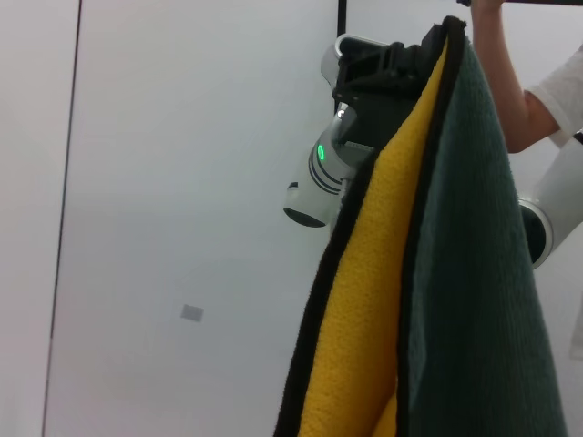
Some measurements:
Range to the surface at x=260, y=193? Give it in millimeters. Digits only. 829
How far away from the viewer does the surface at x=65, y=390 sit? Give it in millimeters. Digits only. 780
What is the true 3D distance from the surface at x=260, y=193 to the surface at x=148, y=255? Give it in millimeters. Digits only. 186
